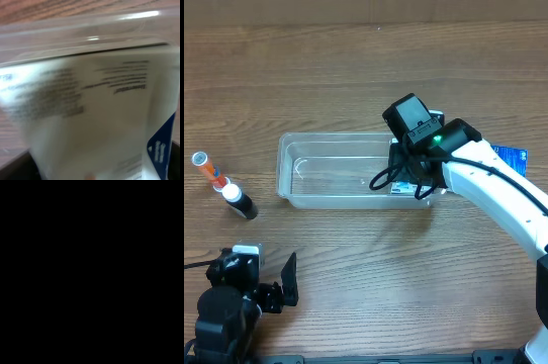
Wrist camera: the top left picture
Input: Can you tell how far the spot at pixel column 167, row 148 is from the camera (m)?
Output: 0.078
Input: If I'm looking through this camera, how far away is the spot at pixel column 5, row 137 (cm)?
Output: 21.0
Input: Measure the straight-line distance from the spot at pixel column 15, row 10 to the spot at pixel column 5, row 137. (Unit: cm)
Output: 14.9
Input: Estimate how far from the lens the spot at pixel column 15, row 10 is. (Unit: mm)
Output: 184
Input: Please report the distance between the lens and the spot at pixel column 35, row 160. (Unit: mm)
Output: 75
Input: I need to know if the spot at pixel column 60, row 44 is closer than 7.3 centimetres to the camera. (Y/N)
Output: N
